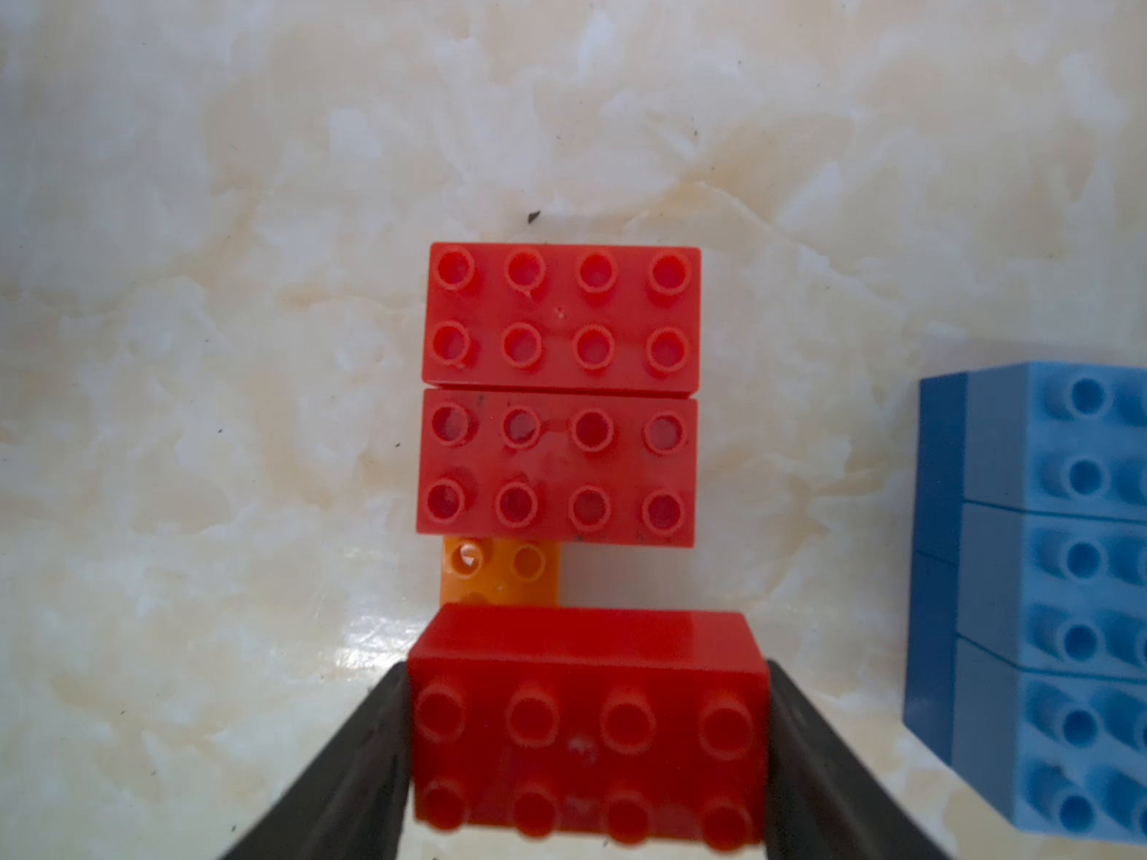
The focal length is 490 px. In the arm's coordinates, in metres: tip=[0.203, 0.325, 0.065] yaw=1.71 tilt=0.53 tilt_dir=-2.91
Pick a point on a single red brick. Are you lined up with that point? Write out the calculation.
Single red brick: at (585, 748)
Going straight down, the gripper lands at: (588, 701)
Error right in the picture ≈ 0.000 m
Error up in the picture ≈ -0.001 m
Picture right, in the arm's axes = (cos(yaw), sin(yaw)) = (cos(1.71), sin(1.71)) = (-0.139, 0.990)
Picture up, in the arm's axes = (-sin(yaw), cos(yaw)) = (-0.990, -0.139)
Move = error right × picture right + error up × picture up = 0.000 × (-0.139, 0.990) + (-0.001) × (-0.990, -0.139) = (0.001, 0.000) m
New position = tip + move = (0.203, 0.325) + (0.001, 0.000) = (0.204, 0.325) m
Distance to move = √(0.001² + 0.000²) = 0.001 m
Lined up (within 0.02 m)? 0.001 < 0.02, so yes
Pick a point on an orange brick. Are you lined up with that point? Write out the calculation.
Orange brick: at (498, 576)
Going straight down, the gripper lands at: (588, 701)
Error right in the picture ≈ -0.025 m
Error up in the picture ≈ 0.016 m
Picture right, in the arm's axes = (cos(yaw), sin(yaw)) = (cos(1.71), sin(1.71)) = (-0.139, 0.990)
Picture up, in the arm's axes = (-sin(yaw), cos(yaw)) = (-0.990, -0.139)
Move = error right × picture right + error up × picture up = -0.025 × (-0.139, 0.990) + 0.016 × (-0.990, -0.139) = (-0.012, -0.027) m
New position = tip + move = (0.203, 0.325) + (-0.012, -0.027) = (0.191, 0.298) m
Distance to move = √((-0.012)² + (-0.027)²) = 0.030 m
Lined up (within 0.02 m)? 0.030 ≥ 0.02, so no
